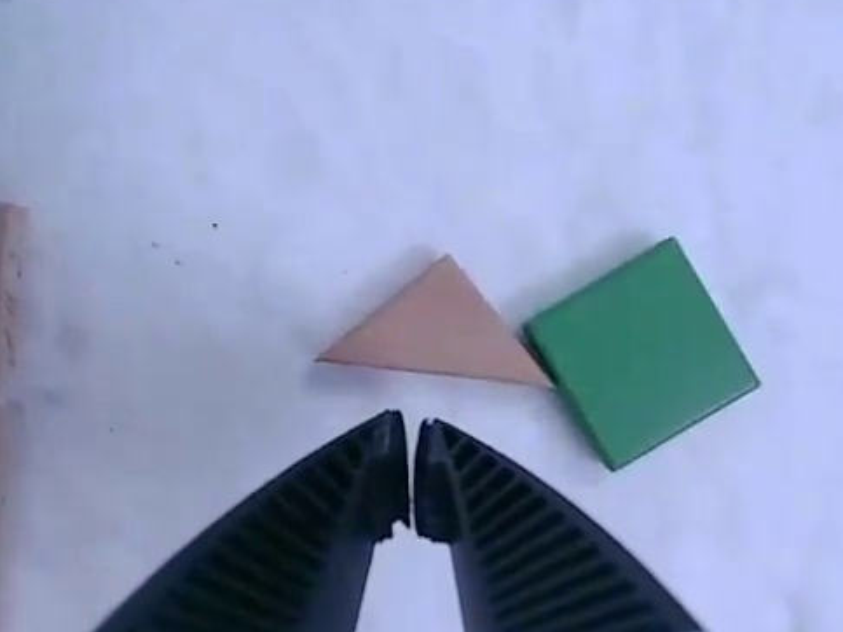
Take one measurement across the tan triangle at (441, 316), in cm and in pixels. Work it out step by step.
Actual size ≈ 2.3 cm
Edges: (435, 372), (448, 258)
Apparent size = √((448 − 435)² + (372 − 258)²) = 115 px
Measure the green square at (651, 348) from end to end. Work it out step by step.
Actual size ≈ 3.5 cm
Edges: (567, 398), (716, 310)
Apparent size = √((716 − 567)² + (398 − 310)²) = 173 px
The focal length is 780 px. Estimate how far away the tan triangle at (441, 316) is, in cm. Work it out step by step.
Depth = focal length × actual size / apparent size = 780 × 2.3 / 115 = 15.6 cm
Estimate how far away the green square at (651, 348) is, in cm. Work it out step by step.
Depth = focal length × actual size / apparent size = 780 × 3.5 / 173 = 15.8 cm
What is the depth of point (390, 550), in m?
0.17
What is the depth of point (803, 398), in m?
0.17
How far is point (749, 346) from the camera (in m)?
0.17
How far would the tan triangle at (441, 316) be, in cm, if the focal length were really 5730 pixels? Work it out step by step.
Depth = focal length × actual size / apparent size = 5730 × 2.3 / 115 = 114.6 cm
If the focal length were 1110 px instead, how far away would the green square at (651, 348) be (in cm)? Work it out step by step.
Depth = focal length × actual size / apparent size = 1110 × 3.5 / 173 = 22.5 cm
